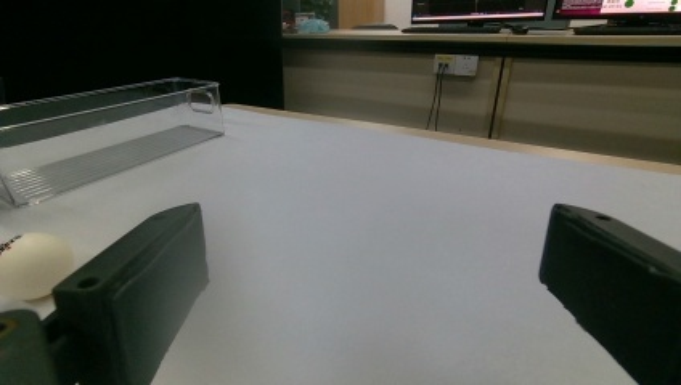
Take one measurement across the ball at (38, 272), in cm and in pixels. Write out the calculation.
Physical size ≈ 3.8 cm
Endpoints: (38, 233), (38, 299)
Size in the image = 299 - 233 = 66 px
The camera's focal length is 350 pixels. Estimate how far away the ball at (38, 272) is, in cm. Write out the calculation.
Depth = focal length × physical size / size in the image = 350 × 3.8 / 66 = 20.2 cm
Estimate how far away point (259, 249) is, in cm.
25.7
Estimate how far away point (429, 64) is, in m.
1.50
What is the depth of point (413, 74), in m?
1.55
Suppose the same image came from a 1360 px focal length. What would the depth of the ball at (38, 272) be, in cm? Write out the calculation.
Depth = focal length × physical size / size in the image = 1360 × 3.8 / 66 = 78.3 cm
